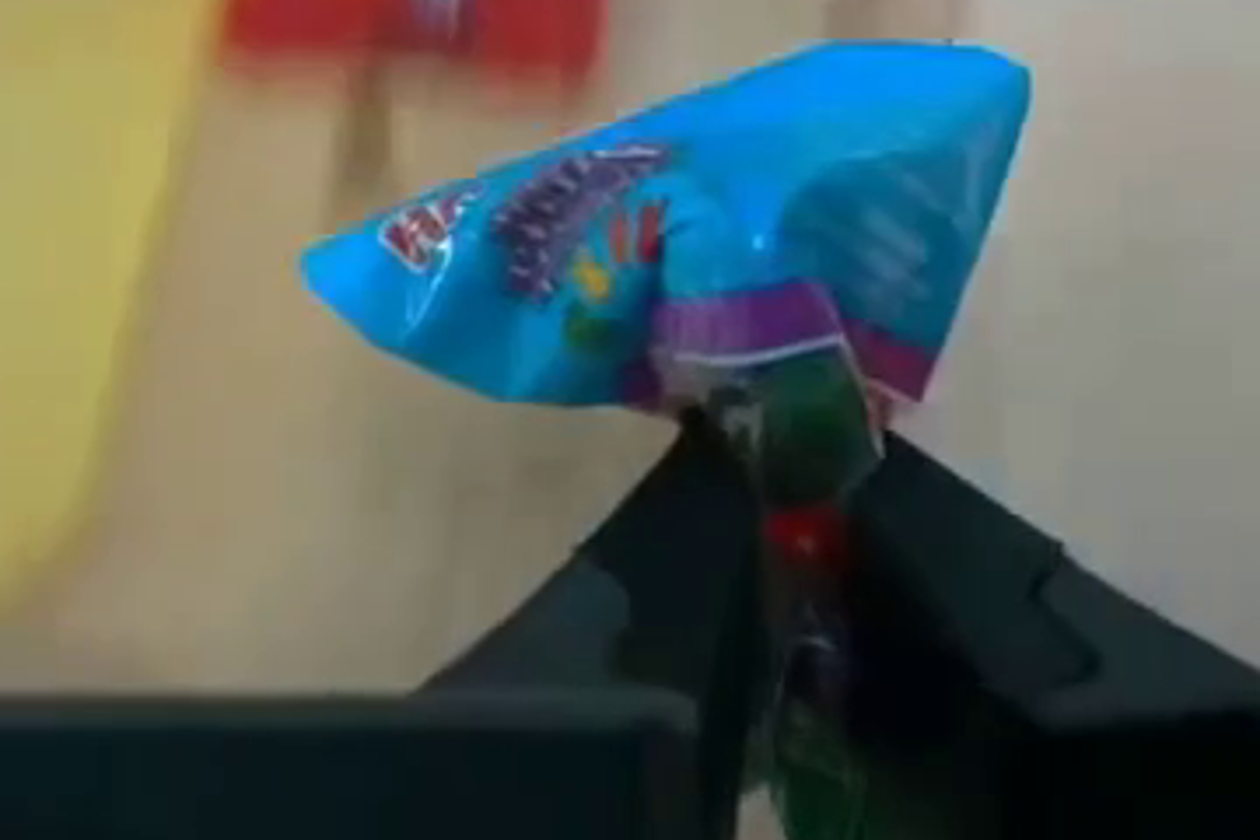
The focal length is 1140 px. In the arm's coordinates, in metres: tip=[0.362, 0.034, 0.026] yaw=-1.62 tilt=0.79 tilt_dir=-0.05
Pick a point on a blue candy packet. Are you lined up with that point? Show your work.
Blue candy packet: at (691, 250)
Where the gripper would land if lowered vertically: (787, 457)
Gap right in the picture ≈ -0.009 m
Gap up in the picture ≈ 0.012 m
Picture right, in the arm's axes = (cos(yaw), sin(yaw)) = (cos(-1.62), sin(-1.62)) = (-0.049, -0.999)
Picture up, in the arm's axes = (-sin(yaw), cos(yaw)) = (0.999, -0.049)
Move = gap right × picture right + gap up × picture up = -0.009 × (-0.049, -0.999) + 0.012 × (0.999, -0.049) = (0.012, 0.008) m
Goal = tip + move = (0.362, 0.034) + (0.012, 0.008) = (0.374, 0.042) m
Distance to move = √(0.012² + 0.008²) = 0.014 m
Lined up (within 0.02 m)? 0.014 < 0.02, so yes
